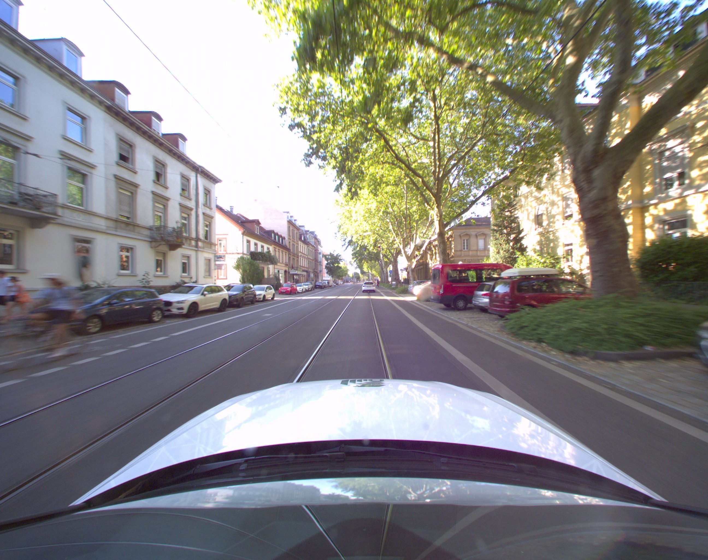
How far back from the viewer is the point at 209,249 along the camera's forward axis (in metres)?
26.4

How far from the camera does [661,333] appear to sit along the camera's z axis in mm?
5621

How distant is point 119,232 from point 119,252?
1274 mm

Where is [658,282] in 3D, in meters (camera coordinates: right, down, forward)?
(13.73, 0.16, 12.12)

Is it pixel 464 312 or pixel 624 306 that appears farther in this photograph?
pixel 464 312

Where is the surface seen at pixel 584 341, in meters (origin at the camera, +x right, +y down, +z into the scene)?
(4.75, 1.30, 5.56)

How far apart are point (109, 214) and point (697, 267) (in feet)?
97.0

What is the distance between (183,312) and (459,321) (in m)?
12.6

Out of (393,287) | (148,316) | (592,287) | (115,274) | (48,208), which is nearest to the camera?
(592,287)

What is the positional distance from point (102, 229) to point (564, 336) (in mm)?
22323

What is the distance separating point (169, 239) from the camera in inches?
832

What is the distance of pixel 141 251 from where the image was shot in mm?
18305

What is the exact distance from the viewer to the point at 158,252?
20.2m

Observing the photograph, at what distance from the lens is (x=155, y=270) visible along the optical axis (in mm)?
19588

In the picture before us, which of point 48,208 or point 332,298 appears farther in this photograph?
point 332,298

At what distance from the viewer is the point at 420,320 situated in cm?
1042

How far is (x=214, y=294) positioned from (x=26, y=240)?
26.1ft

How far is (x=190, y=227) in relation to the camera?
23756 mm

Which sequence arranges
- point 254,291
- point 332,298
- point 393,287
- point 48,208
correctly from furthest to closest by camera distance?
point 393,287, point 332,298, point 254,291, point 48,208

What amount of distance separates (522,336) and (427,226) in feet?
87.1

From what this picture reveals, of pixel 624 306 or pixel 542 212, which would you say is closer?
pixel 624 306

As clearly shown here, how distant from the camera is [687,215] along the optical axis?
13.7m

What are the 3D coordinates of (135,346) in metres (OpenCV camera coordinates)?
(-5.81, 1.74, 6.88)
